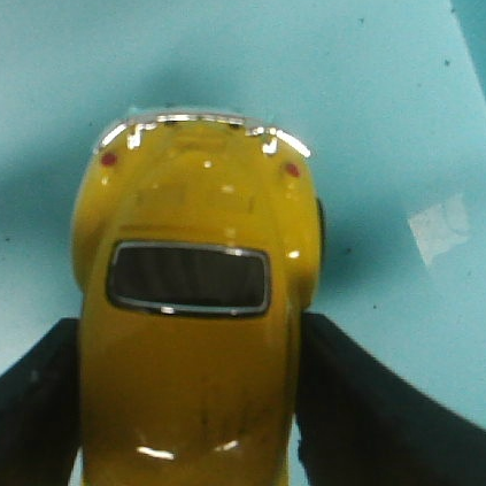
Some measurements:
Which way should someone move the bright glare strip located at (160, 454) so it appears centred left-to-right in the photo, with the camera unchanged?
right
Given a maximum fingertip travel of 2 cm, is the yellow beetle located at (198, 223) within reach of the gripper? (yes/no)
no
In this photo, which way must the bright glare strip located at (160, 454) travel vertically to reach the yellow beetle located at (198, 223): up or down?
up
